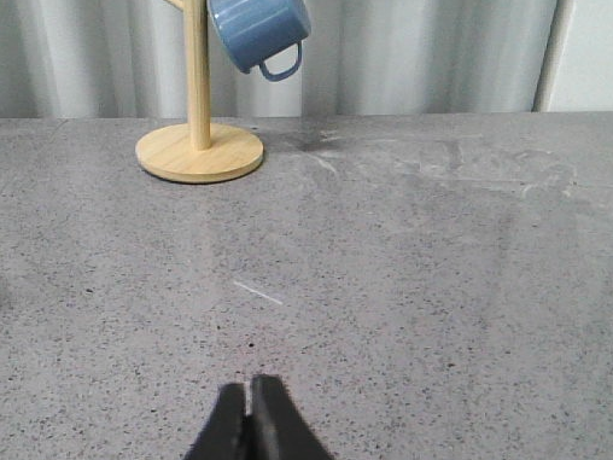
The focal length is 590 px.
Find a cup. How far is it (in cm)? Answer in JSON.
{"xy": [258, 23], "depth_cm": 48.9}
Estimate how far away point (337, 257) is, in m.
0.437
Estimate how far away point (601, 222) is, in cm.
47.5
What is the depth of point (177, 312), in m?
0.385
